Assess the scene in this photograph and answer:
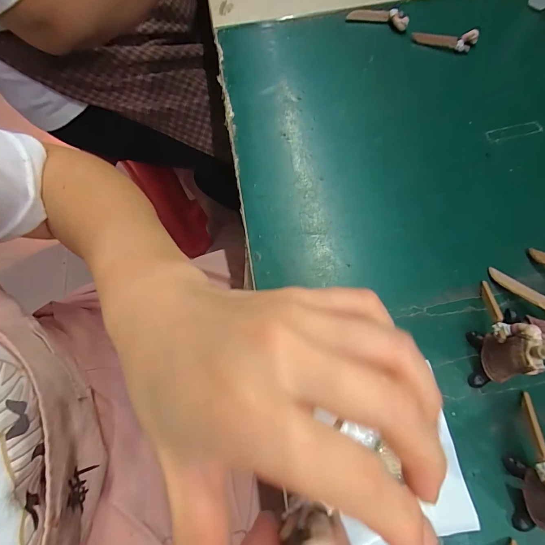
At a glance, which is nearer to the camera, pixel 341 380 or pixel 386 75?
pixel 341 380

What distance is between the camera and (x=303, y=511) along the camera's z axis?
115mm

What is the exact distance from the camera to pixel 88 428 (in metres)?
0.242

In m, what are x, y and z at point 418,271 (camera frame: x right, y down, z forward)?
(0.114, -0.001, 0.242)

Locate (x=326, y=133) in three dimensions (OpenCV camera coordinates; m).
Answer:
(0.051, -0.130, 0.293)

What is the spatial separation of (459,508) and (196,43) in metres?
0.760

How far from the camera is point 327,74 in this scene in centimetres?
32.0

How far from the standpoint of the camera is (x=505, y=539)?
0.607 feet

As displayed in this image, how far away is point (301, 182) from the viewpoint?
0.276 meters

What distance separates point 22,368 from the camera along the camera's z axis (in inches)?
7.44

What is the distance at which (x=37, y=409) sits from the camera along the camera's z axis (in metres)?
0.189

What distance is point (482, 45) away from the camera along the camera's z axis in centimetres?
31.8

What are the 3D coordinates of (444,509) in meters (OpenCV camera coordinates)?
(0.106, 0.145, 0.191)

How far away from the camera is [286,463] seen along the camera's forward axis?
0.091 m

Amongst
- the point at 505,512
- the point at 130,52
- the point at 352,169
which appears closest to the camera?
the point at 505,512

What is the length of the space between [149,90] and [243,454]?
0.633 meters

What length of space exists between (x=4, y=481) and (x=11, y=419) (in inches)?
1.09

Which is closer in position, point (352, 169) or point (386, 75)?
point (352, 169)

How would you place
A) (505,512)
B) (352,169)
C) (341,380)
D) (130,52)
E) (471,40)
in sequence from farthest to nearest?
(130,52) → (471,40) → (352,169) → (505,512) → (341,380)

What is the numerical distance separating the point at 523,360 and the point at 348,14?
1.246ft

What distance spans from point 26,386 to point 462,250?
308 mm

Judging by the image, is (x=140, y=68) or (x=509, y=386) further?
(x=140, y=68)

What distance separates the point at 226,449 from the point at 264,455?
1.1cm
